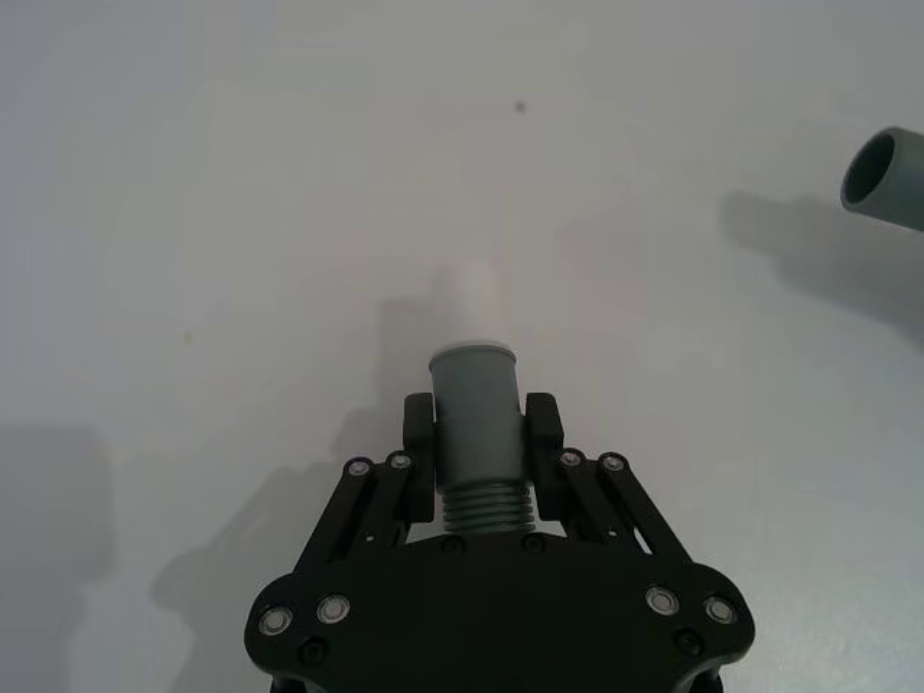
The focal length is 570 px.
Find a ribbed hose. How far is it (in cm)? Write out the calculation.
Pixel: (495, 506)
Opposite edges: (443, 510), (529, 505)
Size in pixels = √((529 − 443)² + (510 − 505)²) = 86 px
True size ≈ 2.4 cm
Depth = focal length × true size ÷ size in pixels = 570 × 2.4 ÷ 86 = 15.9 cm
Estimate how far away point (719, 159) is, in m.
0.256
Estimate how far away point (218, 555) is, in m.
0.179
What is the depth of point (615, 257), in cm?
23.2
